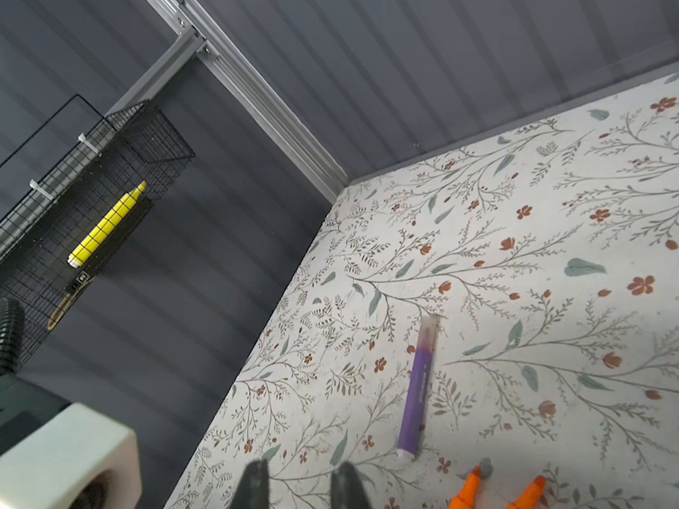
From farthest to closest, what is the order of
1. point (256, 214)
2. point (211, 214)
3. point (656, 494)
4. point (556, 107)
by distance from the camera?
1. point (256, 214)
2. point (211, 214)
3. point (556, 107)
4. point (656, 494)

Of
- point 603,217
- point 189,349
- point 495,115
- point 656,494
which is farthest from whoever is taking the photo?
point 189,349

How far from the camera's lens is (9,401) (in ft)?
0.31

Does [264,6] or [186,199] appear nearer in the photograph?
[264,6]

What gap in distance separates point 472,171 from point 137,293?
0.52 metres

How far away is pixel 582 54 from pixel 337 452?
48.4cm

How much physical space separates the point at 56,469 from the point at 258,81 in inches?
29.01

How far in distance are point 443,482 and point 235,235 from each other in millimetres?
526

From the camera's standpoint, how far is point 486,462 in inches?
12.26

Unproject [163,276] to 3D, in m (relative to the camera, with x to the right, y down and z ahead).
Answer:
(-0.287, 0.032, 0.640)

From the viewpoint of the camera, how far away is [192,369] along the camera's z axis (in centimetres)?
65.0

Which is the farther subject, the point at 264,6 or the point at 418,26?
the point at 264,6

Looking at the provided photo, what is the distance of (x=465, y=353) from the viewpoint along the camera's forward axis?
38.4 centimetres

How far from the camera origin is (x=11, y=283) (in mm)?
510

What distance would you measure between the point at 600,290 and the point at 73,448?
362 mm

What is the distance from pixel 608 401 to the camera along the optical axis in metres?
0.28

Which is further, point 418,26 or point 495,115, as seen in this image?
point 495,115

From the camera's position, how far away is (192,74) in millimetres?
710

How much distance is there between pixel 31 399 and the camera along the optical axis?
0.10m

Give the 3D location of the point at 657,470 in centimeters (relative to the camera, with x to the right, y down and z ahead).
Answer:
(18.0, 11.5, 24.8)

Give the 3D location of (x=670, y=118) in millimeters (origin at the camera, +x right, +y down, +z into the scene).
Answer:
(295, -114, 392)

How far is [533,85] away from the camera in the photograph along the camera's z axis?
0.53m

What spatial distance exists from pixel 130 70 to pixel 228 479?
591 mm
